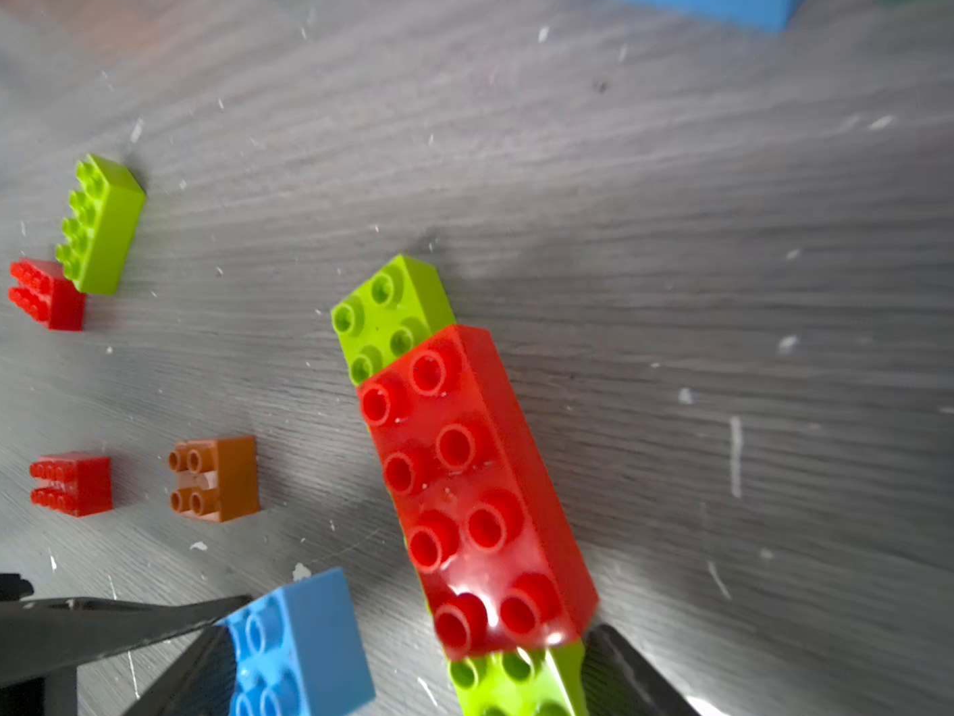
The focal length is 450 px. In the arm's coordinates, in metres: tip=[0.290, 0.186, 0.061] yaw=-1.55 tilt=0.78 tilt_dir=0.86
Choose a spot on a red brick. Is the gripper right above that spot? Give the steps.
Red brick: at (465, 492)
Going straight down, the gripper lands at: (449, 624)
Gap right in the image: about 0.002 m
Gap up in the image: about 0.028 m
Image right, in the arm's axes = (cos(yaw), sin(yaw)) = (cos(-1.55), sin(-1.55)) = (0.021, -1.000)
Image up, in the arm's axes = (-sin(yaw), cos(yaw)) = (1.000, 0.021)
Move = gap right * image right + gap up * image up = 0.002 * (0.021, -1.000) + 0.028 * (1.000, 0.021) = (0.028, -0.001) m
New position = tip + move = (0.290, 0.186) + (0.028, -0.001) = (0.318, 0.185) m
Length of the move = sqrt(0.028^2 + (-0.001)^2) = 0.028 m
Lined up (within 0.02 m)? 0.028 >= 0.02, so no
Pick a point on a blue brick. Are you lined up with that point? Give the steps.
Blue brick: at (298, 658)
Going straight down, the gripper lands at: (449, 624)
Gap right in the image: about -0.031 m
Gap up in the image: about -0.009 m
Image right, in the arm's axes = (cos(yaw), sin(yaw)) = (cos(-1.55), sin(-1.55)) = (0.021, -1.000)
Image up, in the arm's axes = (-sin(yaw), cos(yaw)) = (1.000, 0.021)
Move = gap right * image right + gap up * image up = -0.031 * (0.021, -1.000) + (-0.009) * (1.000, 0.021) = (-0.010, 0.031) m
New position = tip + move = (0.290, 0.186) + (-0.010, 0.031) = (0.280, 0.217) m
Length of the move = sqrt((-0.010)^2 + 0.031^2) = 0.033 m
Lined up (within 0.02 m)? 0.033 >= 0.02, so no
